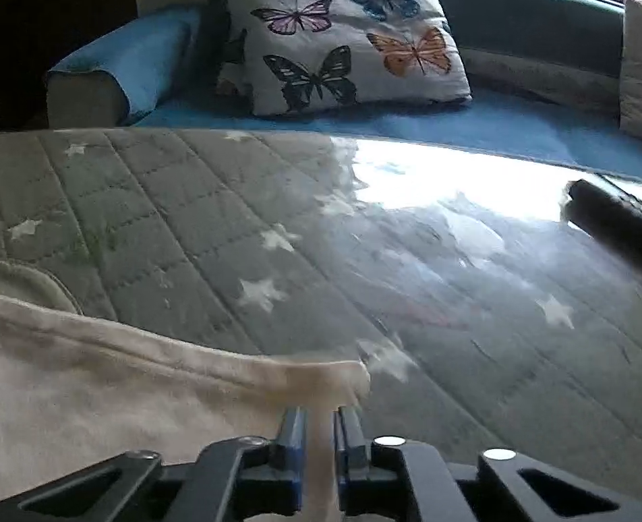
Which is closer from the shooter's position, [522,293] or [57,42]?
[522,293]

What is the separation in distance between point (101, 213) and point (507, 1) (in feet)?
4.915

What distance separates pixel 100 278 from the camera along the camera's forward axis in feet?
0.849

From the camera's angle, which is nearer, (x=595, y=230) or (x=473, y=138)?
(x=595, y=230)

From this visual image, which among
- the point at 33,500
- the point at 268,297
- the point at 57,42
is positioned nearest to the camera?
the point at 33,500

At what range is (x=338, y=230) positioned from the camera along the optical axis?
29.5 cm

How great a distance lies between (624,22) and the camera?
1.255 meters

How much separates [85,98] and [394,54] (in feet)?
2.560

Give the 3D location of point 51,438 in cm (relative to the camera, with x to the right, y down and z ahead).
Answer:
(-11.2, 7.2, 17.7)

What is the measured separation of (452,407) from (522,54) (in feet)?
5.072

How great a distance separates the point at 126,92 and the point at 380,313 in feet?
3.426

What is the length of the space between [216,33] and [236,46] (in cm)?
19.4

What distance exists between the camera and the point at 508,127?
4.036ft

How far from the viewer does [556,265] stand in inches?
10.85

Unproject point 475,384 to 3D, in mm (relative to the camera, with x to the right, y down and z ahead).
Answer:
(68, 54, 209)

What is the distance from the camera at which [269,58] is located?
121.8 centimetres

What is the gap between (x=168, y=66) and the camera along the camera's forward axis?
1.269m

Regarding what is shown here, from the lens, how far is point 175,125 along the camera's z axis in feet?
3.802

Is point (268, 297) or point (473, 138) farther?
point (473, 138)

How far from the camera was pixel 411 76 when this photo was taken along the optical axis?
1237 millimetres

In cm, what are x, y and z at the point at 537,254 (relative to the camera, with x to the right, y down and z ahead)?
(13.0, -0.5, 28.4)

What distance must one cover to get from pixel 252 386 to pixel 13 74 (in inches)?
97.45

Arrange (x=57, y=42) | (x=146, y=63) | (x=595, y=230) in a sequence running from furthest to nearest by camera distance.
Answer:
(x=57, y=42) > (x=146, y=63) > (x=595, y=230)
